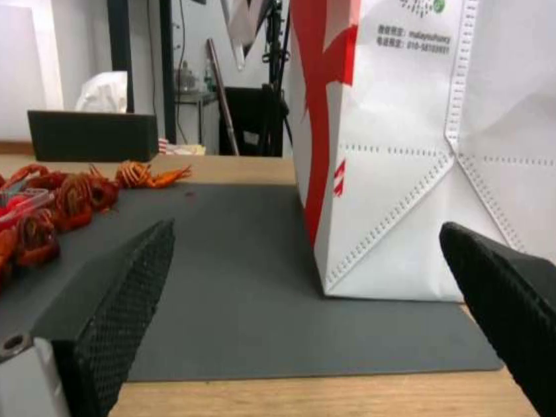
Find the depth of the point at column 413, row 195.
25 cm

For my depth test, please say which of the point at column 112, row 204 and the point at column 67, row 115 is the farther object.
The point at column 67, row 115

What's the distance from my viewpoint to the point at column 308, row 6?
30 cm

Give me the range from the camera to the point at column 435, row 13.
23 cm

